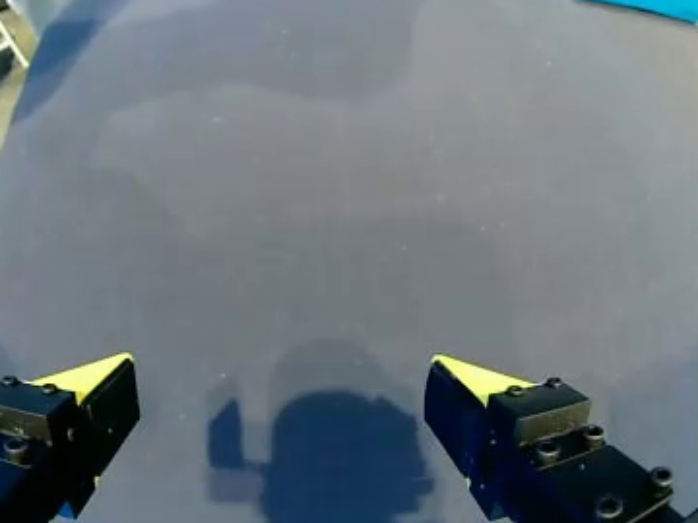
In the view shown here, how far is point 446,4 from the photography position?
344 millimetres

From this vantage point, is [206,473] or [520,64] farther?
[520,64]

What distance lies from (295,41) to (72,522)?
43.7 cm

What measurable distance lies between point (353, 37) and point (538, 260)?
0.795 ft

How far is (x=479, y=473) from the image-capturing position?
8.1 cm

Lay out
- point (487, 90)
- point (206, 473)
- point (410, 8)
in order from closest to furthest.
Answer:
point (206, 473) < point (487, 90) < point (410, 8)

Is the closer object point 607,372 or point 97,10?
point 607,372

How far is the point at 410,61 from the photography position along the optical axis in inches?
12.54

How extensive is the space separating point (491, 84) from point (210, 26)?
0.27m

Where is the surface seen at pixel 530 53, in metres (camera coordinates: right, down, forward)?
(0.183, -0.191, 0.330)

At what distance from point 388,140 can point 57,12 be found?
0.45 m

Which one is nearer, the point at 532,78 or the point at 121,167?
the point at 121,167

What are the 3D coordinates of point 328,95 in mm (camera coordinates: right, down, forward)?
(-14, -131, 305)

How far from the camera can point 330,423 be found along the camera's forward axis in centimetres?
23.8

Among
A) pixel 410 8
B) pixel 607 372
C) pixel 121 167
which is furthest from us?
pixel 410 8

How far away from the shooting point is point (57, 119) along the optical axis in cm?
29.4

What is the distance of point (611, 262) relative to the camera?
273mm

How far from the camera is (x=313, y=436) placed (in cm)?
23.5

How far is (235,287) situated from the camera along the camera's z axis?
0.26m

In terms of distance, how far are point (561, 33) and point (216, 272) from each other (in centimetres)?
41.0

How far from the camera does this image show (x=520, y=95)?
1.027 ft

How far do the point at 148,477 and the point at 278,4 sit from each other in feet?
1.38

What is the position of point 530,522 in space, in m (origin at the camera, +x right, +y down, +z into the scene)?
(0.034, 0.047, 0.058)
